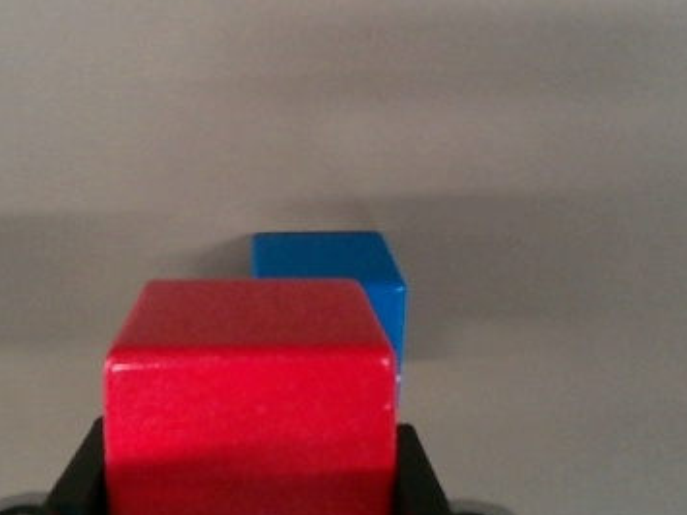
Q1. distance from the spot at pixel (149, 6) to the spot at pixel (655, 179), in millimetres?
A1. 197 millimeters.

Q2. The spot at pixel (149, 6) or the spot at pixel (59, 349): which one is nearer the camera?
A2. The spot at pixel (149, 6).

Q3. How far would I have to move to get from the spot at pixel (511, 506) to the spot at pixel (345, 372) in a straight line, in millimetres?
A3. 234 millimeters.

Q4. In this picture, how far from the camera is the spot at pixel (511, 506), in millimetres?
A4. 340 millimeters.

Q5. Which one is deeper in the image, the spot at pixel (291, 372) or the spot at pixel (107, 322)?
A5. The spot at pixel (107, 322).

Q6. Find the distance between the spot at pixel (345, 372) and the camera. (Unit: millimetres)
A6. 135 millimeters.

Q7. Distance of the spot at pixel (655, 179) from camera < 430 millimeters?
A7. Yep.

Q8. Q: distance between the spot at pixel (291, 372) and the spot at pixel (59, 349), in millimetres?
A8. 183 millimeters.

